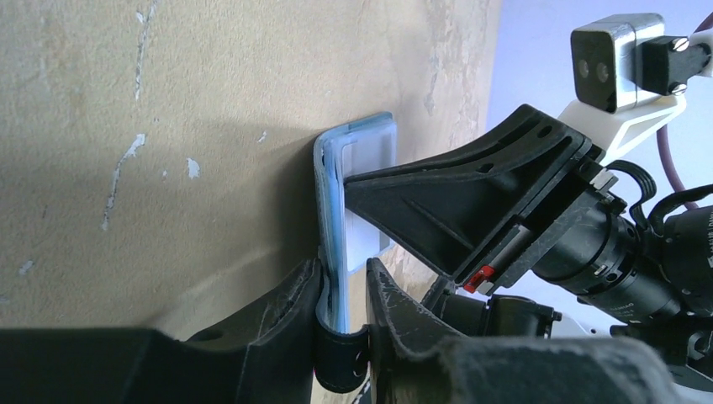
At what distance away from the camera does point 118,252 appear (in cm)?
10.9

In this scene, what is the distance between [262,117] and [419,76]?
19.7 centimetres

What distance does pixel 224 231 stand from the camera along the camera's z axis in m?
0.146

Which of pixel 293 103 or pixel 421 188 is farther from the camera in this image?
pixel 421 188

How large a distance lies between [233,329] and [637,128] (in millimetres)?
208

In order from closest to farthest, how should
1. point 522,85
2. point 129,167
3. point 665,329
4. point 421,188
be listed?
1. point 129,167
2. point 421,188
3. point 665,329
4. point 522,85

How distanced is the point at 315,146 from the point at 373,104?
0.269 feet

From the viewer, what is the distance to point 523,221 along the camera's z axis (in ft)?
0.623

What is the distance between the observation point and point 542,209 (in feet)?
0.628

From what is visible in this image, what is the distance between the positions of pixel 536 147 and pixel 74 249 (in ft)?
0.607

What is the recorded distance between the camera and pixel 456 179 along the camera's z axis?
7.42 inches

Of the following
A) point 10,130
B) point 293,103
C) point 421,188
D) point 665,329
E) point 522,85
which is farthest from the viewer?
point 522,85

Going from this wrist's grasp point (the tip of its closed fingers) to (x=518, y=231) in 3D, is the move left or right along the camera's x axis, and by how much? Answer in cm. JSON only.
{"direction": "right", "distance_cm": 8.8}

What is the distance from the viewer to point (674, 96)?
6.88 inches

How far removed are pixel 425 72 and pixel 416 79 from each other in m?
0.027

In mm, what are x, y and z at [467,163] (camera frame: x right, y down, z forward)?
(57, -23, 195)

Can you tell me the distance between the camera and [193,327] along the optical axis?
0.461 feet

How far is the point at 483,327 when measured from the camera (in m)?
0.463

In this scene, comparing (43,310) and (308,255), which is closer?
(43,310)

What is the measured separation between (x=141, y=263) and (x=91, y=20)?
71 millimetres

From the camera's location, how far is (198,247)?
0.444 ft

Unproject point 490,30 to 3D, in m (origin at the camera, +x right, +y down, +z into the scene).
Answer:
(0.200, -0.271, 0.557)

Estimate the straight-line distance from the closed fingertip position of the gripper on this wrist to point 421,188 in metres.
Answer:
0.072

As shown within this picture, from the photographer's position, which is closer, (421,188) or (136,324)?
(136,324)

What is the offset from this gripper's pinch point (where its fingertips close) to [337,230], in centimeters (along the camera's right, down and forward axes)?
(-0.3, -1.4, 1.5)

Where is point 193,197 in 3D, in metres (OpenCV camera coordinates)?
(-0.061, -0.003, 0.130)

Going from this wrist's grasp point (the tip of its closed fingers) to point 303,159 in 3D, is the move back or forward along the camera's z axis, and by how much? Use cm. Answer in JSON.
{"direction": "forward", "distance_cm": 3.7}
